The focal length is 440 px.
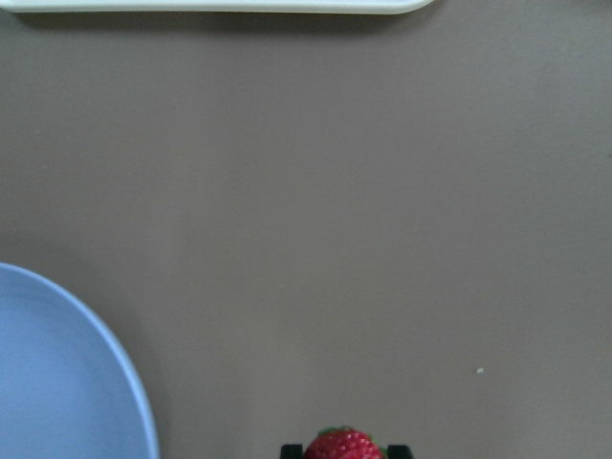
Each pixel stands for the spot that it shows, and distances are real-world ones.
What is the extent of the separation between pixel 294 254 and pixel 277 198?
32 millimetres

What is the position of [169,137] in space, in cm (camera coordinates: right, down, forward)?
(-8.0, -5.3, 25.8)

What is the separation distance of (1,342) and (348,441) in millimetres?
234

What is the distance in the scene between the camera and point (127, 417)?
0.776 feet

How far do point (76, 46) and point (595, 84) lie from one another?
29.5 centimetres

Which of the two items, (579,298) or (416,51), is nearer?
(579,298)

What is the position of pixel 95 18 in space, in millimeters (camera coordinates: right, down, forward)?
(-133, -132, 277)

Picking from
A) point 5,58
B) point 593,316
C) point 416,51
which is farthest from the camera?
point 5,58

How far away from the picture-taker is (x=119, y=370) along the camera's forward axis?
0.785ft

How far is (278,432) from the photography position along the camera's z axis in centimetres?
22.9

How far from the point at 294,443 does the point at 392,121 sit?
0.569 ft

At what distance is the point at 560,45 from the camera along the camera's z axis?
21.6 centimetres

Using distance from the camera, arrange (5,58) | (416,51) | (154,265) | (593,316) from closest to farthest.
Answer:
1. (593,316)
2. (416,51)
3. (154,265)
4. (5,58)

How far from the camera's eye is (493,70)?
222 mm

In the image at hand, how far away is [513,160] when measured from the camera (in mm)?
216

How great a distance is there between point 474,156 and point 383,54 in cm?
7.2

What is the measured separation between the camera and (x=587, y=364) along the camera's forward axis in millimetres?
201

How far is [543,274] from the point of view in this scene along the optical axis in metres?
0.209

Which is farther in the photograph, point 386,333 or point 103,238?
point 103,238

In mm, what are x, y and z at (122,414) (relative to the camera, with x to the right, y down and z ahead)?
(-99, 101, 238)

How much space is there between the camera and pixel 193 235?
25.0 cm

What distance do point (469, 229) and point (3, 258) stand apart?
277 mm

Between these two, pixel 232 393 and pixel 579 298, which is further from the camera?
pixel 232 393
